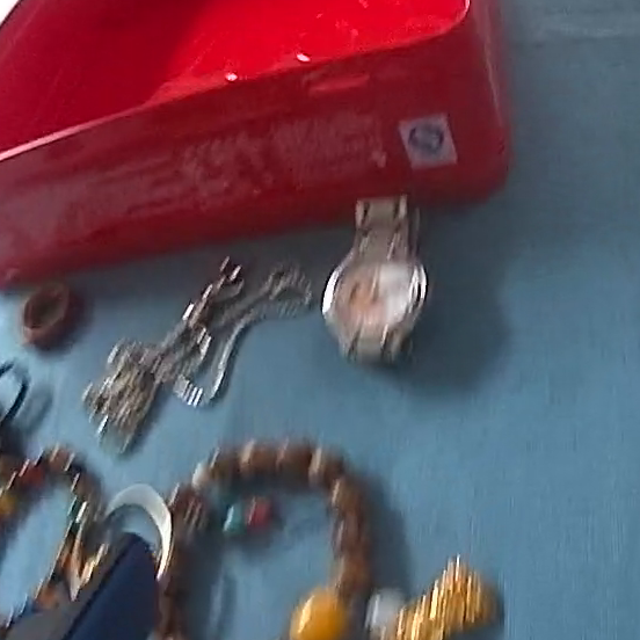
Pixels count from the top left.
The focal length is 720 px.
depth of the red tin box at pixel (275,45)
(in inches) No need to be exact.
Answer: Its depth is about 13 inches.
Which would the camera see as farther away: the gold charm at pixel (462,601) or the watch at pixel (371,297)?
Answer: I'd go with the watch.
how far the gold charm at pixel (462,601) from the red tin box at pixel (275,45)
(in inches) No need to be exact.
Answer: Straight line: 11 inches.
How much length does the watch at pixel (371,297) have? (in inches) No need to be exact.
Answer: I'd put the watch at pixel (371,297) at 2 inches.
